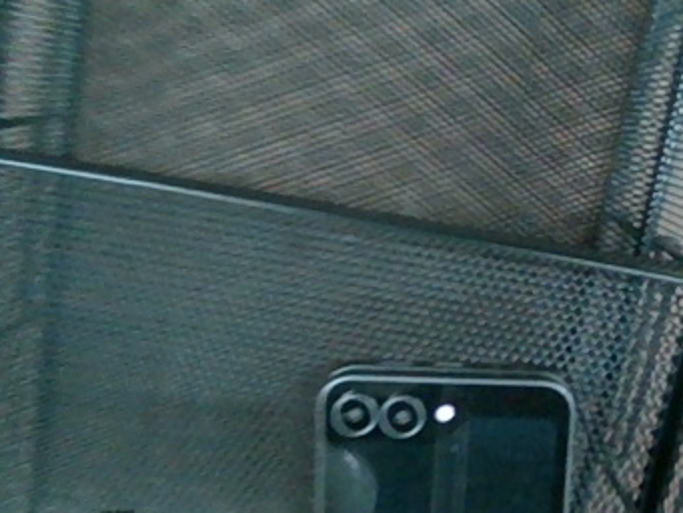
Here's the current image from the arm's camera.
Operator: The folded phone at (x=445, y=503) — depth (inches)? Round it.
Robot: 9 in
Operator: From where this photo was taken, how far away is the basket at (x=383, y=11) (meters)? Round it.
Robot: 0.33 m
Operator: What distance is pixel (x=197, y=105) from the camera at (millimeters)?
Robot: 340 mm
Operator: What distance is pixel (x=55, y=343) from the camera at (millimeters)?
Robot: 334 mm
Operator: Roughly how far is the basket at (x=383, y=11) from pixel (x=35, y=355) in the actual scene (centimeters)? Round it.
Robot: 20 cm
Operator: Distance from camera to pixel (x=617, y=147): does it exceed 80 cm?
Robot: no
